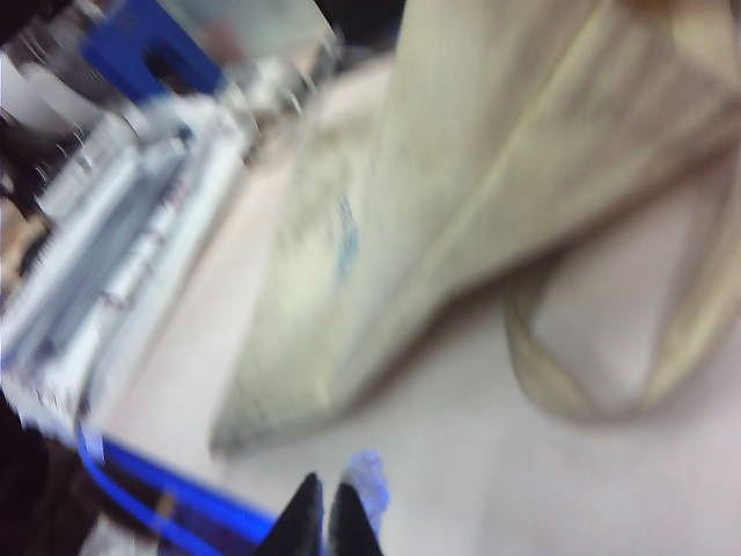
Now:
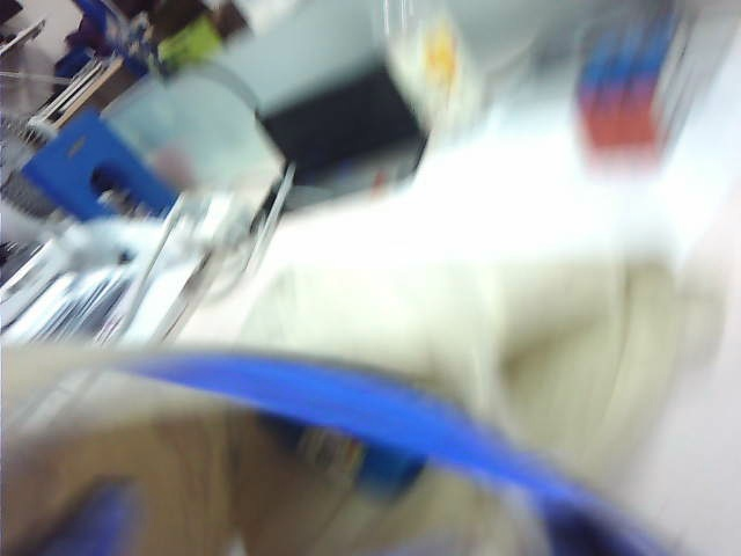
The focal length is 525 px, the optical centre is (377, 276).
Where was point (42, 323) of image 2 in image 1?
[113, 193]
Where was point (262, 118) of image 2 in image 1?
out of view
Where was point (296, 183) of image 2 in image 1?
[348, 43]
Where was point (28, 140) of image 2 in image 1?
[83, 24]
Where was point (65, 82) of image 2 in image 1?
out of view
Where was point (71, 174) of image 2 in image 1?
[124, 52]
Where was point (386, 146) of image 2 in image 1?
out of view
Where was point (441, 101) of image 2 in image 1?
out of view
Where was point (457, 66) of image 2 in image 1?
out of view
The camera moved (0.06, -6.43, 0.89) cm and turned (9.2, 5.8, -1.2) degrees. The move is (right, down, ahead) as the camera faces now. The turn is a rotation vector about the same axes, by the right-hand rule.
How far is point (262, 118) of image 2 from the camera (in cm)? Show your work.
Match in image 1: out of view, so can't triangulate
Depth by eye ~ 67.8 cm
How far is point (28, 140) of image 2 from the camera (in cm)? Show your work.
Match in image 1: (83, 24)
Lens distortion: small
Corrected for the turn = (83, 24) rotated by (-9.2, -5.8, 1.2) degrees = (35, 103)
Shift in y = 103 - 140 = -37 px
Pixels from centre = 103 - 276 = -173 px
Depth = (focal length * move down - pixels from centre * move ahead) / shift = (525 * (-6.43) - (-173) * 0.89) / (-37) = (-3375.75 - (-153.97)) / (-37) = -3221.78 / (-37) = 87.1 cm
